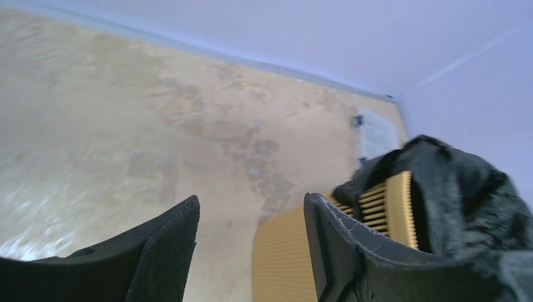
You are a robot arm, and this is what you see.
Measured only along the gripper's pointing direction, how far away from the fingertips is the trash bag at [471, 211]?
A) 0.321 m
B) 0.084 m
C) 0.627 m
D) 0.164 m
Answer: B
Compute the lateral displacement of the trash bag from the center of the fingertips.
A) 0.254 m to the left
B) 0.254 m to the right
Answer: B
